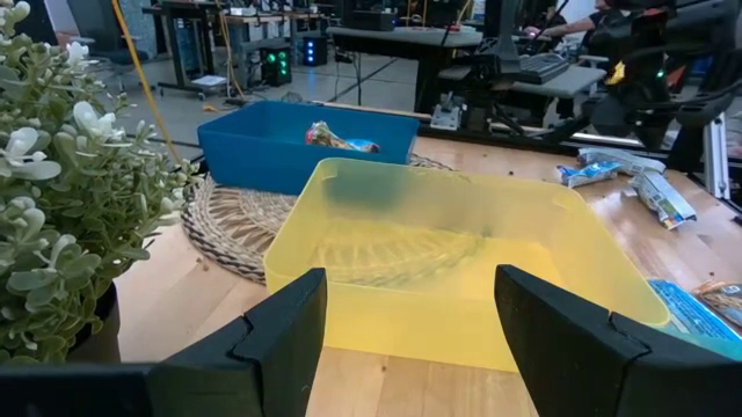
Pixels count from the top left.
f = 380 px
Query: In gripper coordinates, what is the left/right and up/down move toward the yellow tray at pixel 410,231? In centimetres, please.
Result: 2.9 to the right, 10.5 down
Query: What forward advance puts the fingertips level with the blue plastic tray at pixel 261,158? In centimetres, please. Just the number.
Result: 33.9
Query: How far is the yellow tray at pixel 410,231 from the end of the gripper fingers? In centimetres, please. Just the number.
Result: 30.3
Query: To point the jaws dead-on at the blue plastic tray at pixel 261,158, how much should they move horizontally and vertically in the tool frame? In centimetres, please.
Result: 14.4 to the left, 3.5 down
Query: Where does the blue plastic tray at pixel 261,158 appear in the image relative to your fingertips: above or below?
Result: above
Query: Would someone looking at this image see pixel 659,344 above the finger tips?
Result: no
